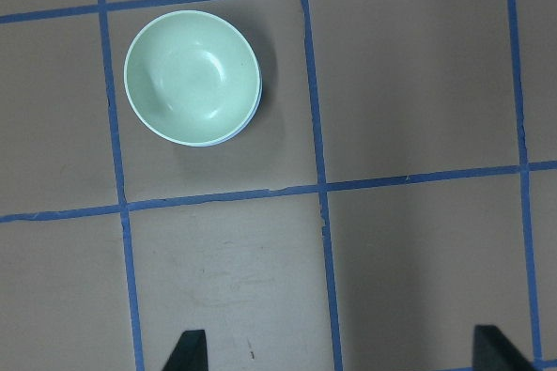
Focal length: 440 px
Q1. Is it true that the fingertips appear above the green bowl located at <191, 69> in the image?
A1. no

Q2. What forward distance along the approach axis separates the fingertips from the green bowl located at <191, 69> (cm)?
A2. approx. 36.7 cm

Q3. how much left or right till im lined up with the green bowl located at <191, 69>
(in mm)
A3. 146 mm to the left

